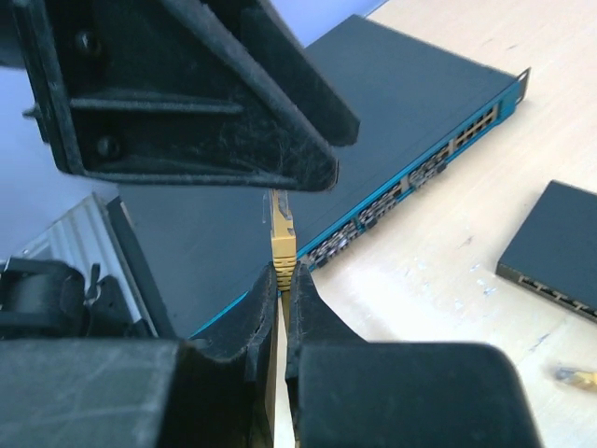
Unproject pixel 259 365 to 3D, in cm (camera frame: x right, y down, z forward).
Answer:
(-0.7, 2.3, 6.0)

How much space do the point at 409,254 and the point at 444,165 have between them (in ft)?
0.341

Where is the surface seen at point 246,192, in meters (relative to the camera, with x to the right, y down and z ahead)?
(-0.062, -0.040, 0.431)

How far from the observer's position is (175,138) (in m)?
0.115

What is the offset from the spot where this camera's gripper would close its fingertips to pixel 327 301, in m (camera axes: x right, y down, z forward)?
(0.033, 0.055, 0.221)

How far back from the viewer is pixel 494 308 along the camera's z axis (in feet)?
1.034

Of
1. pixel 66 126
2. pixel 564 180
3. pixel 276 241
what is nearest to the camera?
pixel 66 126

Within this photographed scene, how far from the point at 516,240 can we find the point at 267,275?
273mm

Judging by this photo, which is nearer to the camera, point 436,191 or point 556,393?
point 556,393

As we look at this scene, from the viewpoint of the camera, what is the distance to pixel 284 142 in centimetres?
11.1

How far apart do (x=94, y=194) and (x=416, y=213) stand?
0.513m

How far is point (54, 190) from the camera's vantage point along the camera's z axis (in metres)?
0.576

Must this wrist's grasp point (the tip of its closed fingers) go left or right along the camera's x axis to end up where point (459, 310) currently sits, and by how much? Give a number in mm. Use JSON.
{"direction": "right", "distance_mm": 146}

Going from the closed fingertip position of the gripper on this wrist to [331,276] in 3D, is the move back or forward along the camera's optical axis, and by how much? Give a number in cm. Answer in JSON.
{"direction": "forward", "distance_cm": 23.4}

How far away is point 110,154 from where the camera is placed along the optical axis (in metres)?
0.116

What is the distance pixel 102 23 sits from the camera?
0.101 metres

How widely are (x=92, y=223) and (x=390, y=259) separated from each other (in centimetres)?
45.0

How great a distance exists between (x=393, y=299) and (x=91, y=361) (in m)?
0.339

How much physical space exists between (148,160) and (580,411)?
1.068ft

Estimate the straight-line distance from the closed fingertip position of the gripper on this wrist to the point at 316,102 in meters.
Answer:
0.075

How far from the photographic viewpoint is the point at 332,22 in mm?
673

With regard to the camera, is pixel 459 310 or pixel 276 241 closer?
pixel 276 241

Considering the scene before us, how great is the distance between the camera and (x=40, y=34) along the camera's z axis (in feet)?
0.308

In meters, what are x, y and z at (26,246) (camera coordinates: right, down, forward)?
(-0.443, 0.033, 0.590)

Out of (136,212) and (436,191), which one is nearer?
(436,191)

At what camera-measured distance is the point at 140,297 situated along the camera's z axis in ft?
1.504

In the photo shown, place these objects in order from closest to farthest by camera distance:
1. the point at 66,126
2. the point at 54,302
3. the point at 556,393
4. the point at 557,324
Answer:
the point at 66,126 < the point at 556,393 < the point at 557,324 < the point at 54,302
